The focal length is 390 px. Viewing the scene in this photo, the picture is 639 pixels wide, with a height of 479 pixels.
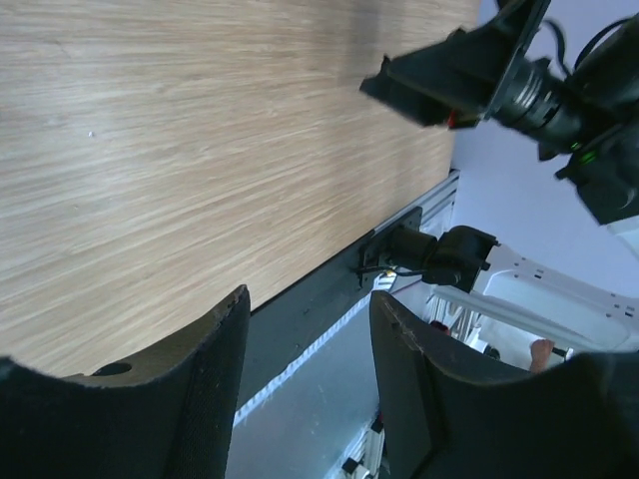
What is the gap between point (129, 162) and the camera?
0.244 m

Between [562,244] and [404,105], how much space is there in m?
0.570

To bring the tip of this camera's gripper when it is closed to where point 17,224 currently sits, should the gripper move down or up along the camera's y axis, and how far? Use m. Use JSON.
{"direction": "up", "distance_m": 0.028}

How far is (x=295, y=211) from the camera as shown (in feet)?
1.326

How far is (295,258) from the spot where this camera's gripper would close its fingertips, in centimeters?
28.2

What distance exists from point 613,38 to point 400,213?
1.204ft

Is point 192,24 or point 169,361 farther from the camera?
point 192,24

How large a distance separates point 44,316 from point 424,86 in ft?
1.006

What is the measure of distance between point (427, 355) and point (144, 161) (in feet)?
0.760

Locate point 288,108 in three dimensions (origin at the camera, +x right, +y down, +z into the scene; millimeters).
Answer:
(-29, -119, 348)

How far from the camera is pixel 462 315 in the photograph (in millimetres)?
1263

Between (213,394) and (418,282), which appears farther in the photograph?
(418,282)

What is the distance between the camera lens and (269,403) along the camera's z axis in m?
0.467

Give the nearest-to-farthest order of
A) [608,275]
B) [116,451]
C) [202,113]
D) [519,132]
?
1. [116,451]
2. [202,113]
3. [519,132]
4. [608,275]

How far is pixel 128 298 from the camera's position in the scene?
0.273 meters

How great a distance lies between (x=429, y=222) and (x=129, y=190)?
24.35 inches

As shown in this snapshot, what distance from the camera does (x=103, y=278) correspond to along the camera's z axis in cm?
25.3

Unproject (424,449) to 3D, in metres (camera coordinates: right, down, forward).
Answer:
(0.020, 0.041, 0.076)

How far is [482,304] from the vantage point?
0.867 m

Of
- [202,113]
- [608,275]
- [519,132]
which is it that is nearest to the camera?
[202,113]

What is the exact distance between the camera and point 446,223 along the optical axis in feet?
2.848

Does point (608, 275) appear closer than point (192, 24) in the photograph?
No

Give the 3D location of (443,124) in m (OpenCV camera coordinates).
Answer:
(0.123, -0.118, 0.390)

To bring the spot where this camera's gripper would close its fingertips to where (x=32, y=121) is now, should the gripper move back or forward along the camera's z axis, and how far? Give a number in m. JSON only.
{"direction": "forward", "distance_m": 0.047}

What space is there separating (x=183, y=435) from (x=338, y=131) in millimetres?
388

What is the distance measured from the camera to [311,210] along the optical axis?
42.6 cm

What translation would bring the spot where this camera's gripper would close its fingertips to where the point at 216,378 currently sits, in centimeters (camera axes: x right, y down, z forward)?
(-2.2, 1.5, -5.5)
